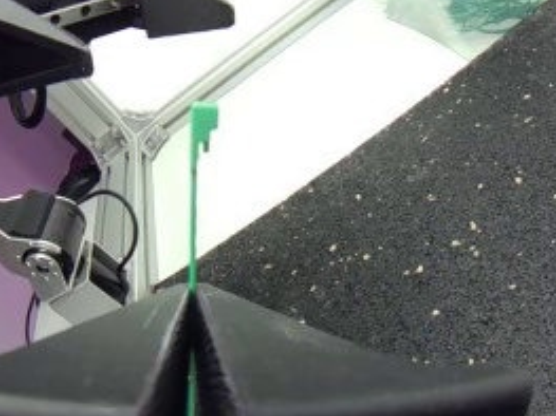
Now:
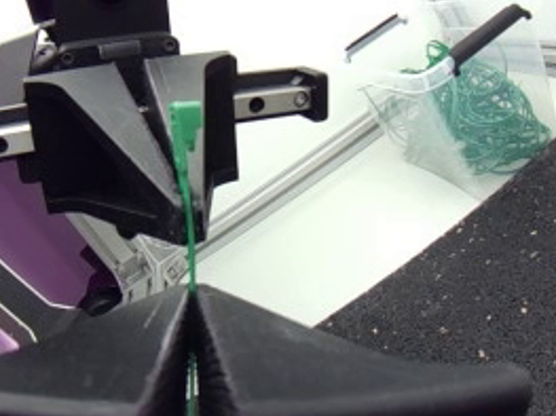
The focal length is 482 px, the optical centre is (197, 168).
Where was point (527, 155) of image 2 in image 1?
[517, 14]
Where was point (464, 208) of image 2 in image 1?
[451, 66]
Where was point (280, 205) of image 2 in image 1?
[257, 68]
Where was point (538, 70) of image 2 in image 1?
out of view
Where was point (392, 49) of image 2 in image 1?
out of view
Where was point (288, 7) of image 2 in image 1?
out of view
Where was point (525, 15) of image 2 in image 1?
out of view
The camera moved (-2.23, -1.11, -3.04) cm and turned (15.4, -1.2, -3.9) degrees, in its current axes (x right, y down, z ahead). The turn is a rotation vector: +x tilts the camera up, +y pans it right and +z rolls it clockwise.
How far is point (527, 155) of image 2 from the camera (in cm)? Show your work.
Same point in image 1: (517, 14)
Lens distortion: too large to triangulate
Depth by eye ≈ 44.8 cm
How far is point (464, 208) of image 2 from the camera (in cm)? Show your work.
Same point in image 1: (451, 66)
Lens distortion: too large to triangulate
Depth by eye ≈ 48.5 cm
